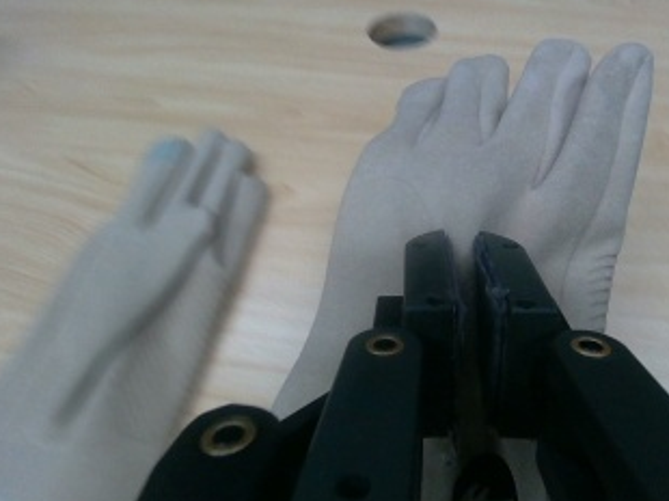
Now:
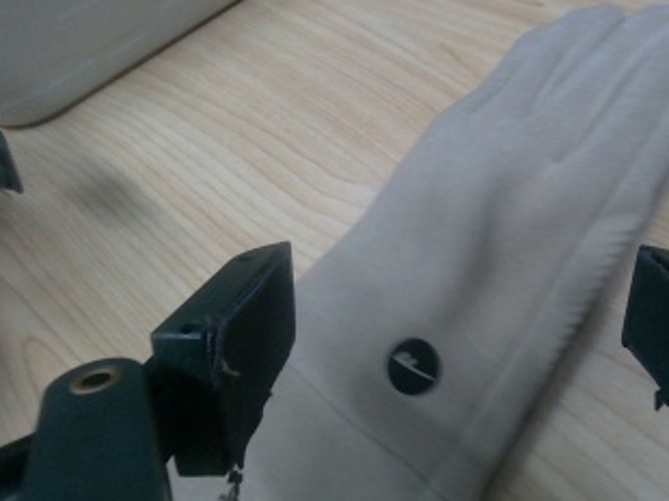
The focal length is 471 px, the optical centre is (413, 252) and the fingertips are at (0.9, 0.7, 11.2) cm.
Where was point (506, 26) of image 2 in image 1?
[127, 129]
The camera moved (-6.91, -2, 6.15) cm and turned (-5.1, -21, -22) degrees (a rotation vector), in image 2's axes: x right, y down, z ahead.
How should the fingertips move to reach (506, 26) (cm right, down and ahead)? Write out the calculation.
In image 1: (127, 129)
Lens distortion: small
With the camera's turn undone = (127, 129) rotated by (5.1, 21, 22) degrees = (384, 41)
Disparity in x = 384 - 506 = -122 px
Pixels from centre = 384 - 413 = -29 px
Depth = (focal length * move right - pixels from centre * move ahead) / disparity = (471 * (-6.91) - (-29) * 6.15) / (-122) = (-3254.61 - (-178.35)) / (-122) = -3076.26 / (-122) = 25.2 cm
Right of the camera = (x - centre x) * depth / focal length = (506 - 413) * 25.2 / 471 = 5.0 cm
Down from the camera = (y - centre y) * depth / focal length = (26 - 252) * 25.2 / 471 = -12.1 cm
Offset = (right, down, depth) - fingertips = (5.0, -12.1, 25.2) - (0.9, 0.7, 11.2) = (4.1, -12.8, 14.0) cm
Would the fingertips close on that exact spot? no
